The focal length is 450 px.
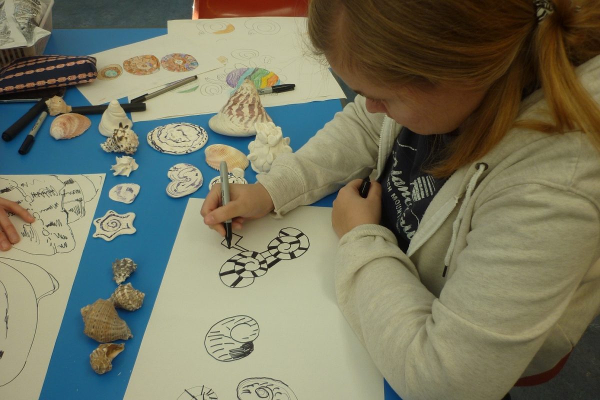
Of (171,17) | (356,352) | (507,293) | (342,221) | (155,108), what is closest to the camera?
(507,293)

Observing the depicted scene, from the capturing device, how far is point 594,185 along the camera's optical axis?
46cm

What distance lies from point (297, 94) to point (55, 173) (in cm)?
54

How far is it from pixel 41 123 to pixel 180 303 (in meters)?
0.56

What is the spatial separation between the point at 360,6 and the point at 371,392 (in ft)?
1.54

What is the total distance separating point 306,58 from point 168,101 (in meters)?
0.37

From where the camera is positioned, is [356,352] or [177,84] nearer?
[356,352]

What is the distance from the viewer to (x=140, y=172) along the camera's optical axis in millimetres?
874

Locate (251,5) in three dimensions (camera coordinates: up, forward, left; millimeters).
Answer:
(630, 1470, 156)

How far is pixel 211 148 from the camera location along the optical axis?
909 mm

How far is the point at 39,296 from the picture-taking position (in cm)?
67

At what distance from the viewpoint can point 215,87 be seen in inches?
42.4

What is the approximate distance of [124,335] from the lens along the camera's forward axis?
0.62 meters

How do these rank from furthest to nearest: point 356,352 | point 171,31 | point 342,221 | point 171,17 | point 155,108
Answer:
point 171,17 > point 171,31 > point 155,108 > point 342,221 > point 356,352

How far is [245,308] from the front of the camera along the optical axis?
67cm

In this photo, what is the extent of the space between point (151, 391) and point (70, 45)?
0.99 meters

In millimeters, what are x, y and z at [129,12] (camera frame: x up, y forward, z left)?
(1101, 2658, 1001)

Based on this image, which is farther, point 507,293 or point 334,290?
point 334,290

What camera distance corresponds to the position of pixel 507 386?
53cm

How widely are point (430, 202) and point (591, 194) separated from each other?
0.80 ft

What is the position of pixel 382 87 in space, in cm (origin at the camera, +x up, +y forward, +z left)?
(14, 54, -10)

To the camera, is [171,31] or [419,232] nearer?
[419,232]

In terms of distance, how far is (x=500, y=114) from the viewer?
52 cm
